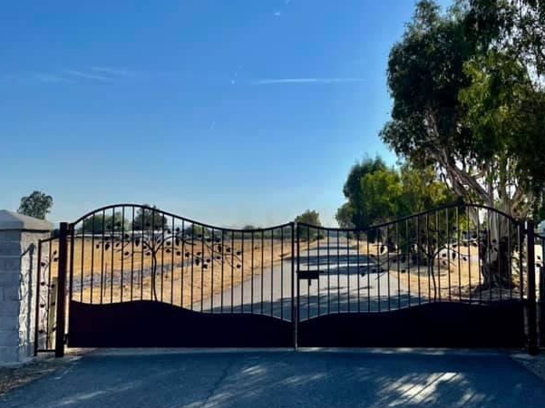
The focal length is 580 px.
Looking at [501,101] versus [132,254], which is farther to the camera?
[501,101]

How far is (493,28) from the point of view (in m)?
10.0

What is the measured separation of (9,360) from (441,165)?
16.7 m

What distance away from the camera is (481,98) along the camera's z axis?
38.8 feet

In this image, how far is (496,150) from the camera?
12.5 meters

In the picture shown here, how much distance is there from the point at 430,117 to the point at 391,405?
13961mm

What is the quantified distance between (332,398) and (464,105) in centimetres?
1204

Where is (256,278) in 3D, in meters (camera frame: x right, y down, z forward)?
(-0.61, 2.88, 22.79)

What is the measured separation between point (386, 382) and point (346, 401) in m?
0.84

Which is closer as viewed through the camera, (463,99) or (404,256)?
(404,256)

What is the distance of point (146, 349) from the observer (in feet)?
26.4

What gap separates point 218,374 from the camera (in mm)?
6665

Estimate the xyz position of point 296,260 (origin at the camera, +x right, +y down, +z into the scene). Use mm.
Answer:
(337, 786, 8161)

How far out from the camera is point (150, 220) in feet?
27.4

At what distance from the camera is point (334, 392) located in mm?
5913

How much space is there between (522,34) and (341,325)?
660 centimetres

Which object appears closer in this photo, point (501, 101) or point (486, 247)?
point (486, 247)

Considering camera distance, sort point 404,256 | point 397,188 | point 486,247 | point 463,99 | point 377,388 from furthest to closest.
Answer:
point 397,188
point 463,99
point 404,256
point 486,247
point 377,388

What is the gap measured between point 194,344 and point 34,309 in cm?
204

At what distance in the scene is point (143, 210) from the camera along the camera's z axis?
8163 mm

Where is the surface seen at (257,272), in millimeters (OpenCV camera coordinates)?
(-637, 3134, 27081)

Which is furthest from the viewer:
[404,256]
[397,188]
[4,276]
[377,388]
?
[397,188]

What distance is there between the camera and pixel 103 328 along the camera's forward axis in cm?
793
